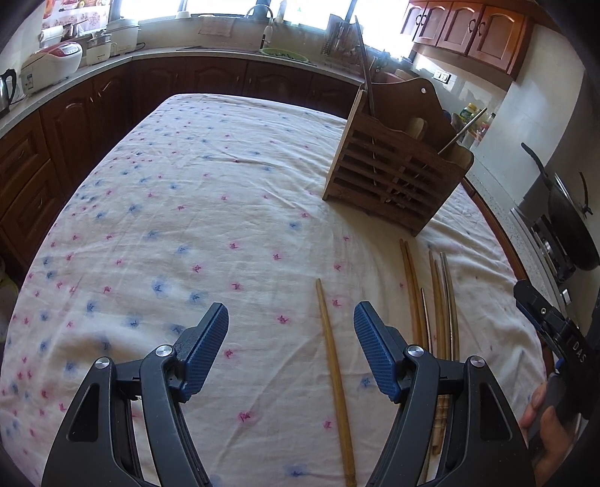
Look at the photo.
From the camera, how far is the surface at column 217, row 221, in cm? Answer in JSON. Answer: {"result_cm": 22.4}
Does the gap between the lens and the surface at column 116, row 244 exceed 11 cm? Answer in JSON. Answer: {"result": true}
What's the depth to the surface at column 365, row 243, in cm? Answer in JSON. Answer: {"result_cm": 25.8}
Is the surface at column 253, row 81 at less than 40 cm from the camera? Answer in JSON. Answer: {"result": false}
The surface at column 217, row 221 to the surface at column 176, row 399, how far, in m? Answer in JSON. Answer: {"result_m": 0.185}
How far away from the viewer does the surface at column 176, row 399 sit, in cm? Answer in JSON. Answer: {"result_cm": 5.9}
